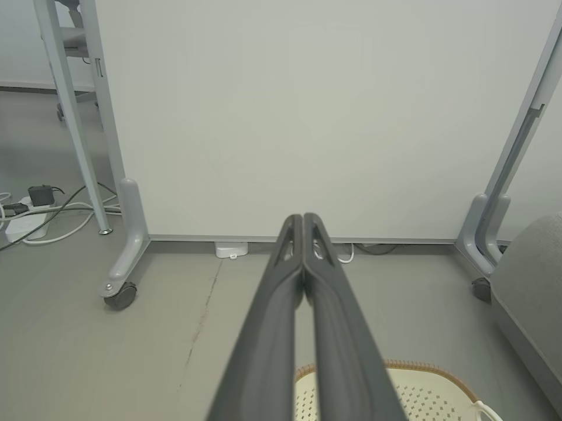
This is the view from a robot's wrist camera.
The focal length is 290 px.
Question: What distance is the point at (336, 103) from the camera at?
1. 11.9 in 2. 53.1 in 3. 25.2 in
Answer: 3

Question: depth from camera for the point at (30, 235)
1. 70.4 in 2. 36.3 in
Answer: 2

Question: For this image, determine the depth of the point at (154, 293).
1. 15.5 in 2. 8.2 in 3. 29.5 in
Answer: 3

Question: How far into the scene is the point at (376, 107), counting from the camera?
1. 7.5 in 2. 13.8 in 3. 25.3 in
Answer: 3

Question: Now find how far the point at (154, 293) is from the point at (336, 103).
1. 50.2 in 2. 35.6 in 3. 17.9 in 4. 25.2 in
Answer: 4

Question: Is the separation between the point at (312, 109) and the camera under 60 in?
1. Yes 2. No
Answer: 1

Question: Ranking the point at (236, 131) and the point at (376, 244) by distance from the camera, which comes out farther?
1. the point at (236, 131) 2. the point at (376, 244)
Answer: 2

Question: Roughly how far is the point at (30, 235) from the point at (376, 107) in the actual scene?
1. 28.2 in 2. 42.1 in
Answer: 2

